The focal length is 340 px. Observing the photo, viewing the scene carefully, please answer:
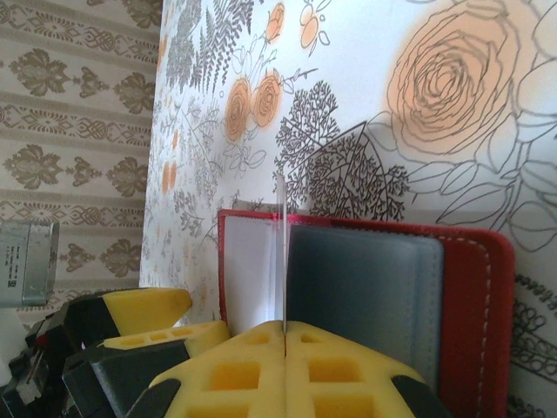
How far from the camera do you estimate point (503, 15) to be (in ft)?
0.246

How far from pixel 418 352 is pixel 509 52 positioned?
0.069m

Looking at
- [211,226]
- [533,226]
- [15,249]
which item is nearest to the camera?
[533,226]

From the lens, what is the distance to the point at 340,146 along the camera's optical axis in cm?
12.2

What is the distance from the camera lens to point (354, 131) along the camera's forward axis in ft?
0.380

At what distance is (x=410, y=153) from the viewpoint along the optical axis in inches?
3.74

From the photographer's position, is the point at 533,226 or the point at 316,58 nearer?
the point at 533,226

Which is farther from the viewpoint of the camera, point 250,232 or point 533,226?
point 250,232

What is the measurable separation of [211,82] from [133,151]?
1.228 feet

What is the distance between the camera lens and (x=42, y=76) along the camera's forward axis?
503mm

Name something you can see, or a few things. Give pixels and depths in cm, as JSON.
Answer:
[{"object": "wallet", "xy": [365, 287], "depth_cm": 9.1}]

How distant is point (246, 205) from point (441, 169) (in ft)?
0.395

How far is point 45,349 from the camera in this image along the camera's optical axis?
0.597ft

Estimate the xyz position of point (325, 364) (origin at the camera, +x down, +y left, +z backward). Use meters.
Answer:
(0.033, -0.009, -0.071)

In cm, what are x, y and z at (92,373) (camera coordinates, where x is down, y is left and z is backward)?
(6.7, 7.7, -13.8)

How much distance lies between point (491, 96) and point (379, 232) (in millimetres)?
43

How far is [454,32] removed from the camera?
0.278 feet

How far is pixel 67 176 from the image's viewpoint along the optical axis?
0.536 m
